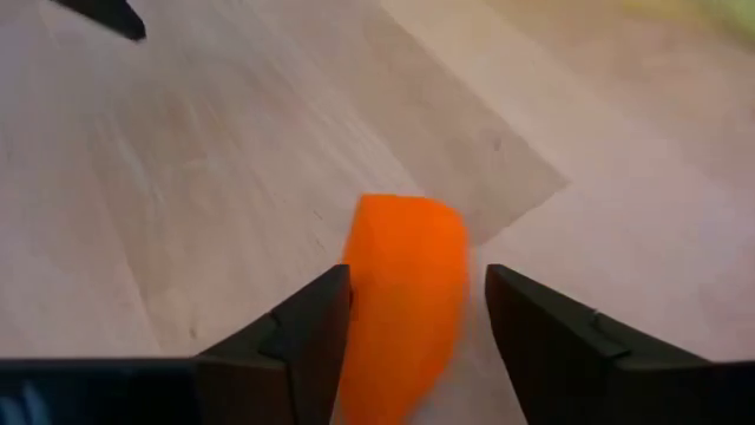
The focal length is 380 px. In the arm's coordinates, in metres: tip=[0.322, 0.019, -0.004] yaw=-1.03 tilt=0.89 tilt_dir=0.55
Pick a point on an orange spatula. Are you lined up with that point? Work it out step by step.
Orange spatula: pixel (407, 283)
Where the gripper would land if it went straight down: (415, 284)
Error right in the picture ≈ -0.002 m
Error up in the picture ≈ 0.000 m
Picture right, in the arm's axes = (cos(yaw), sin(yaw)) = (cos(-1.03), sin(-1.03)) = (0.515, -0.857)
Picture up, in the arm's axes = (-sin(yaw), cos(yaw)) = (0.857, 0.515)
Move = error right × picture right + error up × picture up = -0.002 × (0.515, -0.857) + 0.000 × (0.857, 0.515) = (-0.001, 0.002) m
Goal = tip + move = (0.322, 0.019) + (-0.001, 0.002) = (0.321, 0.021) m
Distance to move = √((-0.001)² + 0.002²) = 0.002 m
Lined up (within 0.02 m)? 0.002 < 0.02, so yes
